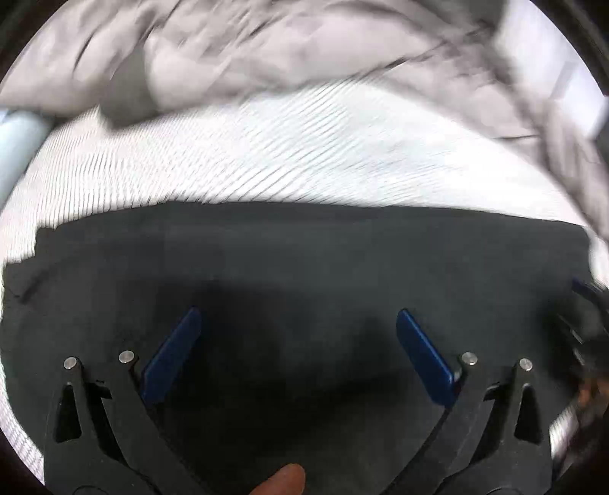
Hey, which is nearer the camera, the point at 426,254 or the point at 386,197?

the point at 426,254

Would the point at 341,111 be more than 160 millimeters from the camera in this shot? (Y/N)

Y

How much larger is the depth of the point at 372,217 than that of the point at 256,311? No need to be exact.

49 millimeters

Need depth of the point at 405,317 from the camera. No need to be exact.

102 millimeters

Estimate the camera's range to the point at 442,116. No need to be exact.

348 millimeters

